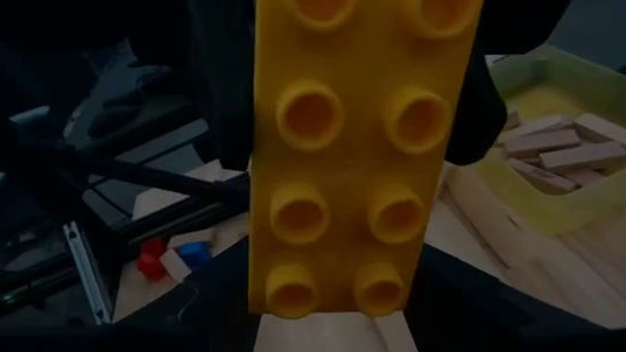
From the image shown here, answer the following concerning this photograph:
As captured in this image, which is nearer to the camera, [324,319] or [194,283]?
[194,283]

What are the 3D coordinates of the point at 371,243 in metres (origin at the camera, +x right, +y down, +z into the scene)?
(0.011, 0.013, 0.073)

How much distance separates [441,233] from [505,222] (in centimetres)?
7.0

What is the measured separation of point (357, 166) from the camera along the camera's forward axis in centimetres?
6.7

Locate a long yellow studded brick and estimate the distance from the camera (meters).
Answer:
(365, 146), 0.066 meters

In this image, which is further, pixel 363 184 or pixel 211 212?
pixel 211 212

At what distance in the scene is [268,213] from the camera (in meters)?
0.070

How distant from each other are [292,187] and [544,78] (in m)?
0.597

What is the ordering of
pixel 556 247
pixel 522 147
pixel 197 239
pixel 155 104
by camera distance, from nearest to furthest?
pixel 556 247, pixel 522 147, pixel 197 239, pixel 155 104

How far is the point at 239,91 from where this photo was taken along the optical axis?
63mm

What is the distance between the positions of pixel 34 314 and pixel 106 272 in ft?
0.525

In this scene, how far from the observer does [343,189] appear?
69mm

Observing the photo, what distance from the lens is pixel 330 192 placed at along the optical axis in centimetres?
6.9

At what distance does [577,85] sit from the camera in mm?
494

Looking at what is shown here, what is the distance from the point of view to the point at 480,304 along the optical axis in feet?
0.218

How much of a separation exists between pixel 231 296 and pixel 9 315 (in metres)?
0.746

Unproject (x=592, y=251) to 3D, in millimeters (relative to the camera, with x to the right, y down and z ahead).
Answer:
(273, 73, 377)

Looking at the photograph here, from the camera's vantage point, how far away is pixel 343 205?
0.070 m
